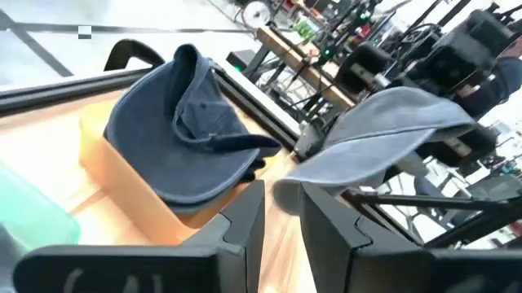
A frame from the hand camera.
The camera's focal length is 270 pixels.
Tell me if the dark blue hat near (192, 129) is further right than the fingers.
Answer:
Nope.
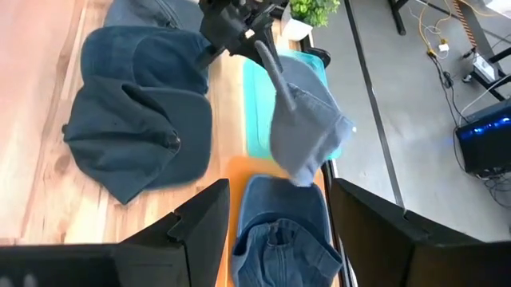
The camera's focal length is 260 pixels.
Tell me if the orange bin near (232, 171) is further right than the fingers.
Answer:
Nope.
